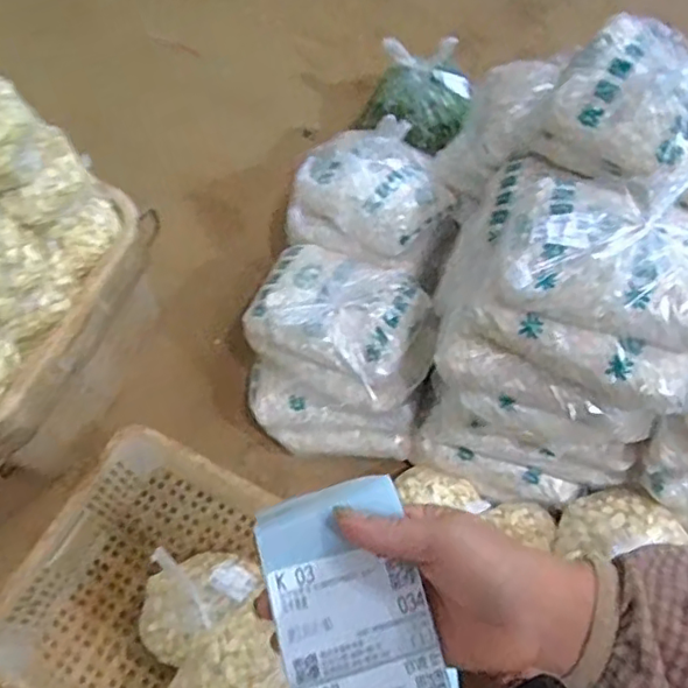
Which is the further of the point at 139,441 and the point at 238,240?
the point at 238,240

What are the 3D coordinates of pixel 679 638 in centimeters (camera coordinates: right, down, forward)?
(14.6, 12.8, 29.5)

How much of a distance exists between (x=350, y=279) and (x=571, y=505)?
1.651 ft

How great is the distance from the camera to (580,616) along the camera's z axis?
30.0 cm

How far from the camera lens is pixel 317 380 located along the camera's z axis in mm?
1111

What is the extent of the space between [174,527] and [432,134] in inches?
36.11

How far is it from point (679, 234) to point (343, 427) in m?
0.60

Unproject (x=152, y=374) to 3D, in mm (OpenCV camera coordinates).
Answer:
(-406, 65, 1433)

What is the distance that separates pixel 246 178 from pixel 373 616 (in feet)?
4.31

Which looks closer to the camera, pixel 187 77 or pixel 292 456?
pixel 292 456

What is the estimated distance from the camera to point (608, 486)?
1046 mm

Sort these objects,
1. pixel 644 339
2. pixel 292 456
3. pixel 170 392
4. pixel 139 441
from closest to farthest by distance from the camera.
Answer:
1. pixel 644 339
2. pixel 139 441
3. pixel 292 456
4. pixel 170 392

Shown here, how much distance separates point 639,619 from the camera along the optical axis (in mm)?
287

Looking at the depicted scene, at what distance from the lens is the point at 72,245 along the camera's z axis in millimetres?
1015

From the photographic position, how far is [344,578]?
1.018ft

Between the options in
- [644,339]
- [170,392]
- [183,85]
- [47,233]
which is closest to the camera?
[644,339]

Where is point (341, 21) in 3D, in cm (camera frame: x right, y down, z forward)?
(-0.7, -82.3, 172.9)

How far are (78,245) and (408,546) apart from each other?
86.4 centimetres

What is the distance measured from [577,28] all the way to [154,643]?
6.162 feet

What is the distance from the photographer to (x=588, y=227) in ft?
2.69

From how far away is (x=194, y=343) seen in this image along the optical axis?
1.45 meters

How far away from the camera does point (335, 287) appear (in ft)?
3.52

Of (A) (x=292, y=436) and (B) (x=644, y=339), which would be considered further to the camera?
(A) (x=292, y=436)
